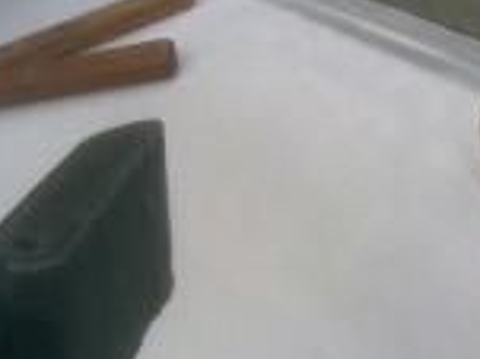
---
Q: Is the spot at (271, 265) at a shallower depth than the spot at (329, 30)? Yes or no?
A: Yes
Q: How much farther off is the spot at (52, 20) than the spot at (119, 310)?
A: About 0.270 meters
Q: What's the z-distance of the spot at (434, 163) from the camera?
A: About 0.224 meters
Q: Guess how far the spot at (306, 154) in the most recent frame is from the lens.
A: About 0.243 meters
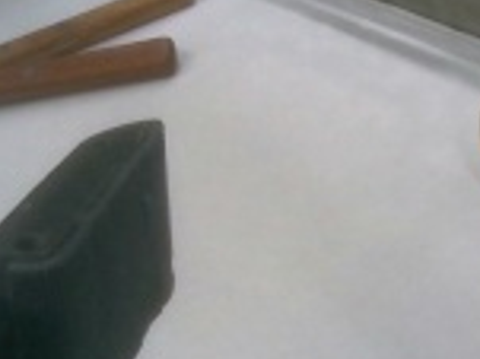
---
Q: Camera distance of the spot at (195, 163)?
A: About 0.254 meters
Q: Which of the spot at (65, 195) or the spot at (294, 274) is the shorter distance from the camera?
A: The spot at (65, 195)
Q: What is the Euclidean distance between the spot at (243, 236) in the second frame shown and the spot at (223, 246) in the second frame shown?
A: About 0.007 meters
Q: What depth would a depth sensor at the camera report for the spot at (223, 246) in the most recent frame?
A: About 0.225 meters
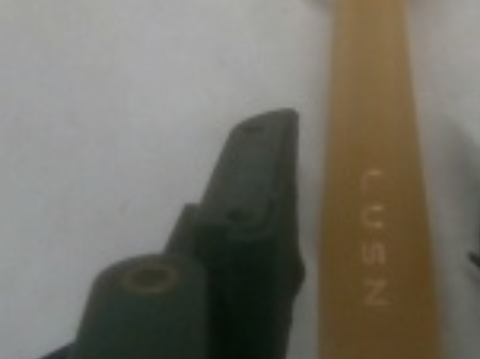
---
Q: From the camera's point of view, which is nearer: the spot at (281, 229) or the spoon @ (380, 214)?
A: The spot at (281, 229)
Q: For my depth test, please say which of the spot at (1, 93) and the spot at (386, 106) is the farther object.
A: The spot at (1, 93)
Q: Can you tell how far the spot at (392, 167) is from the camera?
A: About 0.103 meters
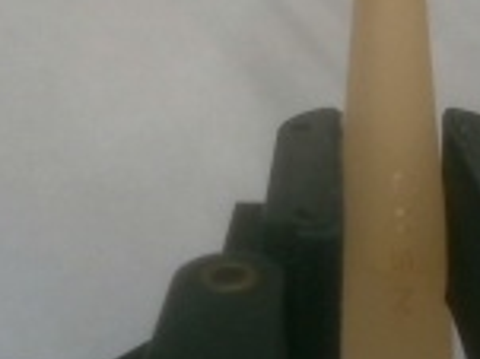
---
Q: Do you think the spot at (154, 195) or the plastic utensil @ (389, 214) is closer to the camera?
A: The plastic utensil @ (389, 214)
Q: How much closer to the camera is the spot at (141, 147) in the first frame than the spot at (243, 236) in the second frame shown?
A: 0.135 meters
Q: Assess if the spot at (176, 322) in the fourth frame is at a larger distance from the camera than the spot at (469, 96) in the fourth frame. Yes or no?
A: No
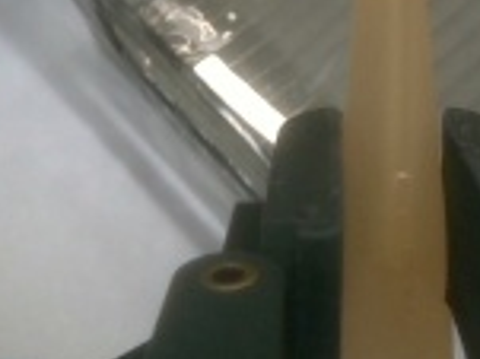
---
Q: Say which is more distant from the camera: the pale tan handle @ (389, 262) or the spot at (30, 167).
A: The spot at (30, 167)
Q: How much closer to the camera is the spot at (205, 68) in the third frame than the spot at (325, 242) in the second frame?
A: 0.090 meters
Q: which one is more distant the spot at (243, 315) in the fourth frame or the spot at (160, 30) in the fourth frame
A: The spot at (160, 30) in the fourth frame
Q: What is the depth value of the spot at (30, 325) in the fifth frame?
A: About 0.232 meters
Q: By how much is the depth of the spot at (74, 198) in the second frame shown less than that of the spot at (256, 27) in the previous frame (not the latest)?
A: 0.089 meters
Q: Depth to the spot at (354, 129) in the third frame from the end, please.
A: About 0.105 meters
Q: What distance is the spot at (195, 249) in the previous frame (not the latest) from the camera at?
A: About 0.162 meters
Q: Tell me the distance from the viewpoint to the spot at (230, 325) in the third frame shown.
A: About 0.073 meters
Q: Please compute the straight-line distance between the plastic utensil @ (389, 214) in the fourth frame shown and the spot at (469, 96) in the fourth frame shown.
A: About 0.085 meters
